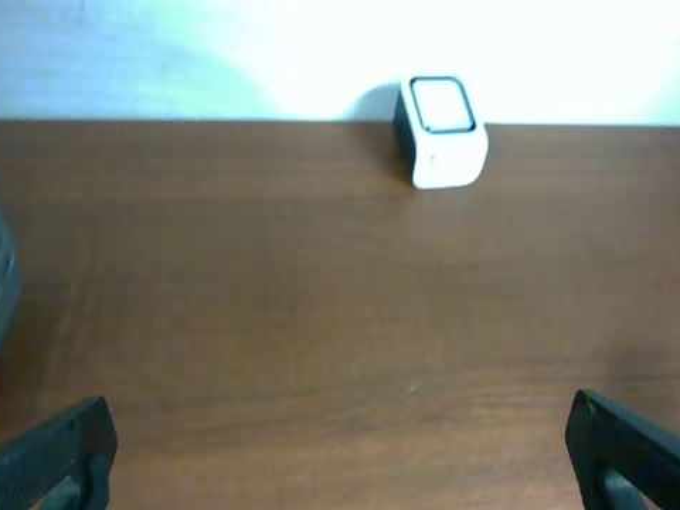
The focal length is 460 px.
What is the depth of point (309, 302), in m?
0.440
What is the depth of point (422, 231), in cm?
51.6
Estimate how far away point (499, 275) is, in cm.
48.8
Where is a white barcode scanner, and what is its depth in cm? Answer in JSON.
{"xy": [442, 136], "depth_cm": 53.0}
